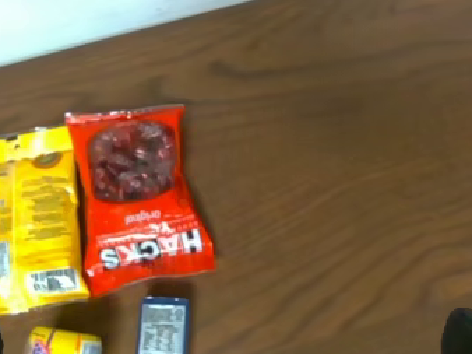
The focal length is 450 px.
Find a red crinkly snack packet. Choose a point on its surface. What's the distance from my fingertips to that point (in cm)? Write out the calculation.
Where the fingertips would meet: pixel (214, 346), depth ≈ 9.5 cm
Red crinkly snack packet: pixel (150, 242), depth ≈ 38.8 cm
Forward = object depth - fingertip depth = 38.8 - 9.5 = 29.3 cm
Right of the fingertips ≈ -5.5 cm
Down from the fingertips ≈ 1.9 cm
Straight-line distance = √(forward² + right² + down²) = √(29.3² + (-5.5)² + 1.9²) = 29.9 cm
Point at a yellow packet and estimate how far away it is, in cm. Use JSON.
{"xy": [21, 202], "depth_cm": 39.9}
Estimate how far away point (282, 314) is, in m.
0.382
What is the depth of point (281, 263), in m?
0.397
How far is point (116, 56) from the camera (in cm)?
48.3
